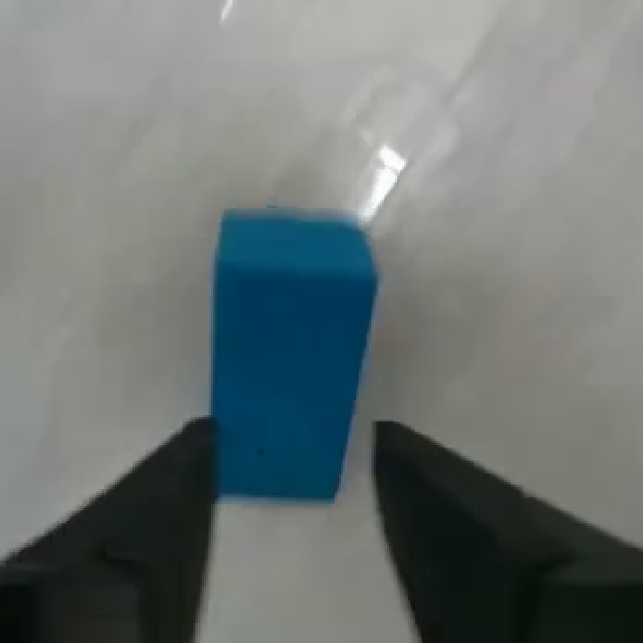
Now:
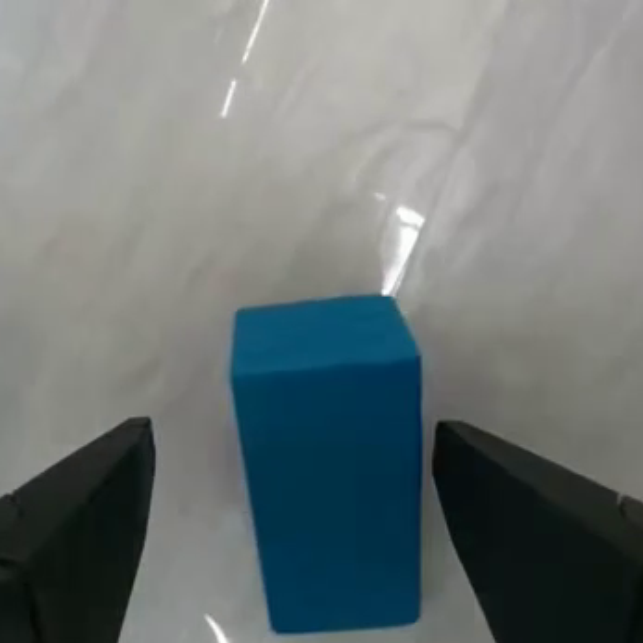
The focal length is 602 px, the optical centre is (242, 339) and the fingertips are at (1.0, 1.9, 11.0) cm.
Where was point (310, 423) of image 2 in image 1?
[276, 316]
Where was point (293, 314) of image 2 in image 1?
[275, 224]
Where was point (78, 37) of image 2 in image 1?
out of view
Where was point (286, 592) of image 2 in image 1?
[231, 457]
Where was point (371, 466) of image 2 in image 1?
[320, 361]
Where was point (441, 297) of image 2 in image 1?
[406, 234]
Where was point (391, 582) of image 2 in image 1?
[317, 466]
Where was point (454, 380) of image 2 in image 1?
[403, 307]
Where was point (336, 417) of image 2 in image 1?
[298, 316]
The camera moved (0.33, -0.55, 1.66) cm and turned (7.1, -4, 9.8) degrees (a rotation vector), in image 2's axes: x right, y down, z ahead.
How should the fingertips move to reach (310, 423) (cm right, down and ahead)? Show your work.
In image 1: (276, 316)
Lens distortion: small
With the camera's turn undone = (276, 316) rotated by (-7.1, 4, -9.8) degrees = (320, 381)
Parallax in y = 381 - 423 = -42 px
Pixels from centre = 381 - 339 = 42 px
Depth = (focal length * move down - pixels from centre * move ahead) / parallax = (602 * (-0.55) - 42 * 1.66) / (-42) = (-331.1 - 69.72) / (-42) = -400.82 / (-42) = 9.5 cm
Right of the camera = (x - centre x) * depth / focal length = (310 - 242) * 9.5 / 602 = 1.1 cm
Down from the camera = (y - centre y) * depth / focal length = (423 - 339) * 9.5 / 602 = 1.3 cm
Offset = (right, down, depth) - fingertips = (1.1, 1.3, 9.5) - (1.0, 1.9, 11.0) = (0.1, -0.6, -1.5) cm
Between the fingers? maybe
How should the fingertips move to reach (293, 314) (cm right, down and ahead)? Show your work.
In image 1: (275, 224)
Lens distortion: small
With the camera's turn undone = (275, 224) rotated by (-7.1, 4, -9.8) degrees = (303, 292)
Parallax in y = 292 - 314 = -22 px
Pixels from centre = 292 - 339 = -47 px
Depth = (focal length * move down - pixels from centre * move ahead) / parallax = (602 * (-0.55) - (-47) * 1.66) / (-22) = (-331.1 - (-78.02)) / (-22) = -253.08 / (-22) = 11.5 cm
Right of the camera = (x - centre x) * depth / focal length = (293 - 242) * 11.5 / 602 = 1.0 cm
Down from the camera = (y - centre y) * depth / focal length = (314 - 339) * 11.5 / 602 = -0.5 cm
Offset = (right, down, depth) - fingertips = (1.0, -0.5, 11.5) - (1.0, 1.9, 11.0) = (0.0, -2.4, 0.5) cm
Between the fingers? no
